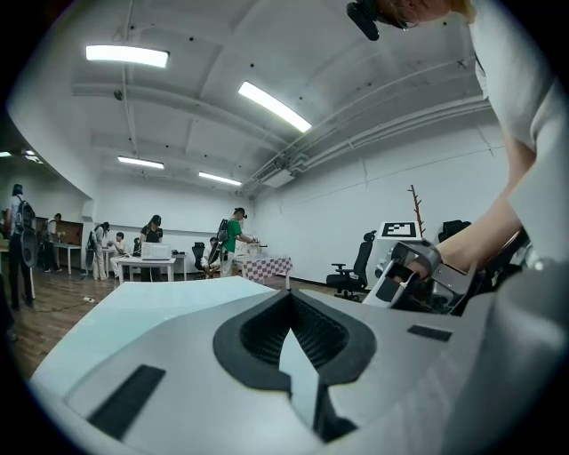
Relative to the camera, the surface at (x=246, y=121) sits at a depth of 227 centimeters.
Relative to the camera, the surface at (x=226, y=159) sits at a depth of 361 centimeters.
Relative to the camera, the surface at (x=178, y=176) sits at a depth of 352 centimeters.
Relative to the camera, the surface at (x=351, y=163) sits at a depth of 269 centimeters.
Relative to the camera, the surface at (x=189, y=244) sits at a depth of 382 centimeters.
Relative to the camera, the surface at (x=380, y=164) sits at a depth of 222 centimeters.
